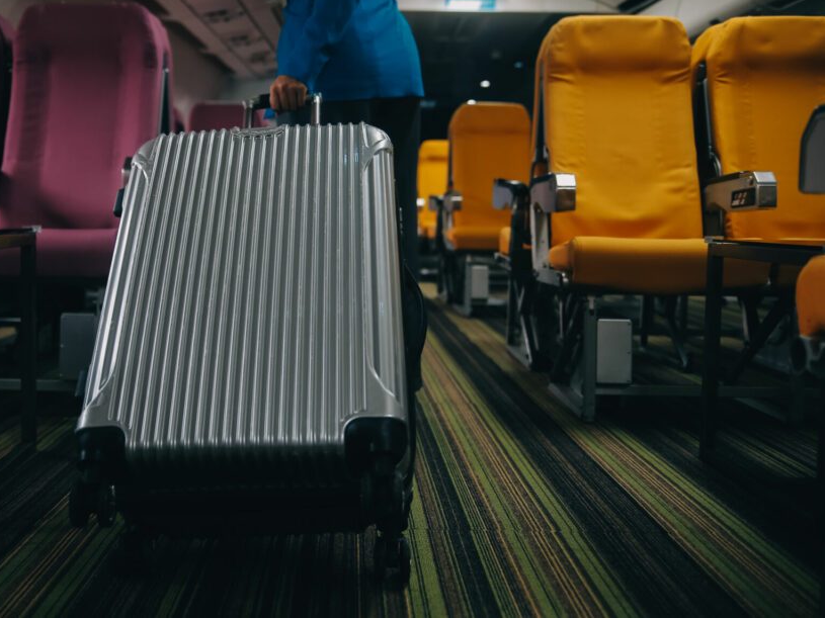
Width of the silver suitcase please. I need it in cm. Roughly is fine. Say it as you would aloud.

Fifty-one centimetres.

Which one is closer to the lens, the silver suitcase or the seat headrest at 88,28, in this image?

The silver suitcase.

What is the true length of the seat headrest at 88,28, not its size in pixels? I need it in cm. Roughly is fine. Say it as you would aloud.

Forty-three centimetres.

